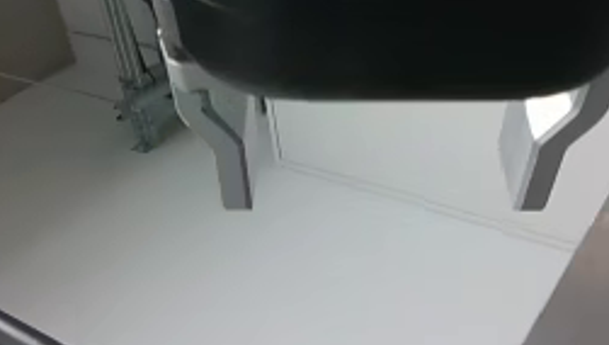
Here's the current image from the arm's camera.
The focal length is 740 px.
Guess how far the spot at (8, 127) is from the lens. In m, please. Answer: About 2.344 meters.
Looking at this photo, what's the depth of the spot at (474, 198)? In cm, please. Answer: About 165.5 centimeters.
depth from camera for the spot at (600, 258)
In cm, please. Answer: About 56.0 centimeters.
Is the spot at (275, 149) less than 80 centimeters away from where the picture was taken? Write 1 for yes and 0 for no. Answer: 0
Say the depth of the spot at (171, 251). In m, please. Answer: About 1.733 meters.
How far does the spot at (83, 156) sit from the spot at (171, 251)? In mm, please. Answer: About 568 millimeters.
